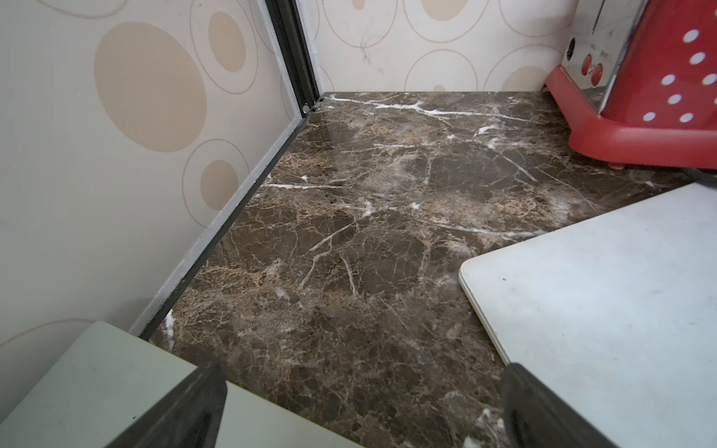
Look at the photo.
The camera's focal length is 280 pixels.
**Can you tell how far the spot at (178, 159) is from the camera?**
Looks like 293 millimeters.

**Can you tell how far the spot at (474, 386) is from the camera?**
Looks like 162 millimeters.

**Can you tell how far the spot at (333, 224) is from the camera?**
Looks like 259 millimeters.

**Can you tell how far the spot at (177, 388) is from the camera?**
Looks like 81 millimeters.

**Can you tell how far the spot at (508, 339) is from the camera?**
Looks like 162 millimeters.

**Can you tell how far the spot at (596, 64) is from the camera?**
Looks like 237 millimeters.

